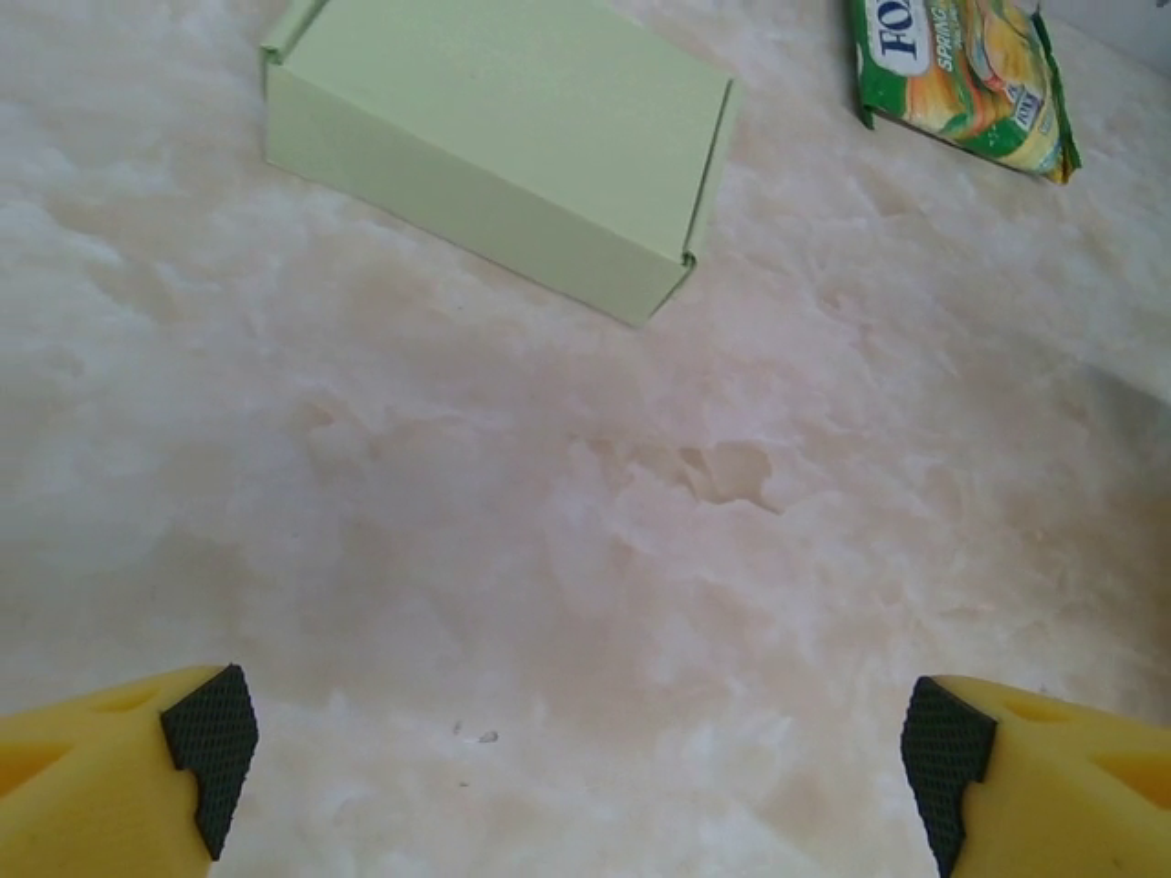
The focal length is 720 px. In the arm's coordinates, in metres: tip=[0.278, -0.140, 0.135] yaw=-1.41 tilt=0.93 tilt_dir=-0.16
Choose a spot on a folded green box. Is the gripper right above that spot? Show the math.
Folded green box: at (494, 147)
Spot straight below the gripper: (403, 733)
Error right in the picture ≈ 0.003 m
Error up in the picture ≈ 0.176 m
Picture right, in the arm's axes = (cos(yaw), sin(yaw)) = (cos(-1.41), sin(-1.41)) = (0.160, -0.987)
Picture up, in the arm's axes = (-sin(yaw), cos(yaw)) = (0.987, 0.160)
Move = error right × picture right + error up × picture up = 0.003 × (0.160, -0.987) + 0.176 × (0.987, 0.160) = (0.174, 0.025) m
Goal = tip + move = (0.278, -0.140) + (0.174, 0.025) = (0.452, -0.115) m
Length of the move = √(0.174² + 0.025²) = 0.176 m
Lined up (within 0.02 m)? 0.176 ≥ 0.02, so no
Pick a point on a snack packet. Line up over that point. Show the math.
Snack packet: at (961, 72)
Spot straight below the gripper: (403, 733)
Error right in the picture ≈ 0.258 m
Error up in the picture ≈ 0.337 m
Picture right, in the arm's axes = (cos(yaw), sin(yaw)) = (cos(-1.41), sin(-1.41)) = (0.160, -0.987)
Picture up, in the arm's axes = (-sin(yaw), cos(yaw)) = (0.987, 0.160)
Move = error right × picture right + error up × picture up = 0.258 × (0.160, -0.987) + 0.337 × (0.987, 0.160) = (0.374, -0.201) m
Goal = tip + move = (0.278, -0.140) + (0.374, -0.201) = (0.652, -0.341) m
Length of the move = √(0.374² + (-0.201)²) = 0.425 m
Already lined up (within 0.02 m)? 0.425 ≥ 0.02, so no
